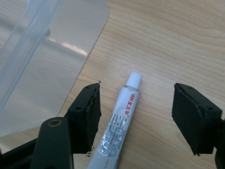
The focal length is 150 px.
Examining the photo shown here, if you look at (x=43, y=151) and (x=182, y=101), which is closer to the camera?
(x=43, y=151)

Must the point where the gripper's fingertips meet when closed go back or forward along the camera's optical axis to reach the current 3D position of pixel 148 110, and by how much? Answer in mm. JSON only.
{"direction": "forward", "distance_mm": 57}

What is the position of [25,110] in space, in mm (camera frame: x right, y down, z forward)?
(-102, 31, 186)

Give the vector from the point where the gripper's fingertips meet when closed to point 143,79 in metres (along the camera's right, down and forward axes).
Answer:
(0.019, -0.013, 0.063)

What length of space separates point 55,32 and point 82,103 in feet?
0.49

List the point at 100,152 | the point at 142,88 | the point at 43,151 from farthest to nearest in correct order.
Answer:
the point at 142,88, the point at 100,152, the point at 43,151

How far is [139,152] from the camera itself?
0.16m

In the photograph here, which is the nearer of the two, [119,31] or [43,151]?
[43,151]

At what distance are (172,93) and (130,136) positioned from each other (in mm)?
67

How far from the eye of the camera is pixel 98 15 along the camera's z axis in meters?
0.19

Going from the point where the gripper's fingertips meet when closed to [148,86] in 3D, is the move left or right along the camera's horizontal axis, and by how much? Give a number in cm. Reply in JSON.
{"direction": "right", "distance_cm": 2.3}

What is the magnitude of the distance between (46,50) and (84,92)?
131 mm

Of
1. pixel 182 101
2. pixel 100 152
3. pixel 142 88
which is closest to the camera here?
pixel 182 101

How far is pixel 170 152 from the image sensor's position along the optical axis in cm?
15.9

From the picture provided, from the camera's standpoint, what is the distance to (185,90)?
0.284 ft

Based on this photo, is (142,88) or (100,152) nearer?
(100,152)

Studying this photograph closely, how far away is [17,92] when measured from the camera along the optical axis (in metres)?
0.19

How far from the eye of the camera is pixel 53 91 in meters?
0.18

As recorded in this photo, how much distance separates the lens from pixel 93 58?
18.6cm

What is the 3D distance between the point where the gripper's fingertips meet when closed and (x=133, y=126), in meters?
0.07

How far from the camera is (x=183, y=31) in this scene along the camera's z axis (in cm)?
17.7

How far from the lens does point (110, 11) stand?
19.2 cm

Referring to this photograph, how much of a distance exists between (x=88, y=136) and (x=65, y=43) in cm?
14.7

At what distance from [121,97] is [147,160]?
0.07 m

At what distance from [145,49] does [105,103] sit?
8.0cm

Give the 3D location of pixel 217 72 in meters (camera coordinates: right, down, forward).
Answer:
(0.120, -0.013, 0.165)

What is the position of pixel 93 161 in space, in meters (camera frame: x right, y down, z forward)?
(-0.018, 0.074, 0.149)
